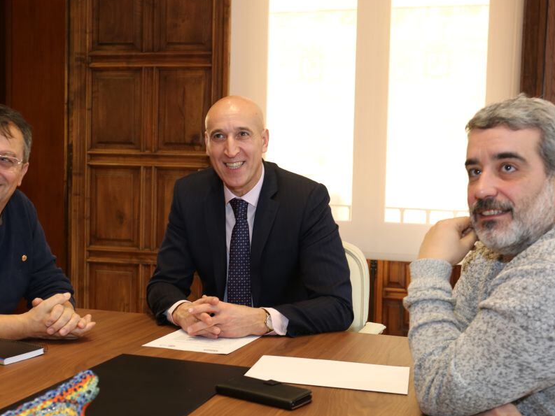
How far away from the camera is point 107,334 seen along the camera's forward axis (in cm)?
190

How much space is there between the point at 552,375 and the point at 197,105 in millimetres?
3302

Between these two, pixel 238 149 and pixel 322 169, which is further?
pixel 322 169

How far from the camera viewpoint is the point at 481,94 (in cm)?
401

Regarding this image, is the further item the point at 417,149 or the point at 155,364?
the point at 417,149

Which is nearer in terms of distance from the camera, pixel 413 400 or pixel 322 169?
pixel 413 400

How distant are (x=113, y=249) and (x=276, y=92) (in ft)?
4.60

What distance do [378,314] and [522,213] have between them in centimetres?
283

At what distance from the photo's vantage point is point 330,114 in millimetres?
4210

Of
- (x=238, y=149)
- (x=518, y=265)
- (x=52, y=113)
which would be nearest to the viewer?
(x=518, y=265)

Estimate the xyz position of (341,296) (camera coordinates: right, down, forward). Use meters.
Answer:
(0.19, 0.27, 2.15)

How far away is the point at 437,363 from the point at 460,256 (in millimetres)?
320

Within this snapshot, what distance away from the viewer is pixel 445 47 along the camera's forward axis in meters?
4.02

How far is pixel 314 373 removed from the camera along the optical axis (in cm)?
157

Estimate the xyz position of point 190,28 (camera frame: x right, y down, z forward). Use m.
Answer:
(-0.53, -1.09, 4.26)

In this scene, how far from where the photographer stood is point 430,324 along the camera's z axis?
4.64ft

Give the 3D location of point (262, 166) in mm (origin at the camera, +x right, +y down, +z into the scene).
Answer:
(-53, -148, 2534)

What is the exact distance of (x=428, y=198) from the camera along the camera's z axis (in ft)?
13.4

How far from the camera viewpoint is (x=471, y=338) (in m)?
1.29

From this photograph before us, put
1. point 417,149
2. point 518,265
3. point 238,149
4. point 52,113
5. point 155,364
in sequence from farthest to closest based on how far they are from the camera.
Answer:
point 52,113, point 417,149, point 238,149, point 155,364, point 518,265

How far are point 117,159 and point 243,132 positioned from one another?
2117mm

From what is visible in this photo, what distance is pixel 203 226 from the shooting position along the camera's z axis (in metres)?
2.38

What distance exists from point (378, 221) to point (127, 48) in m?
1.87
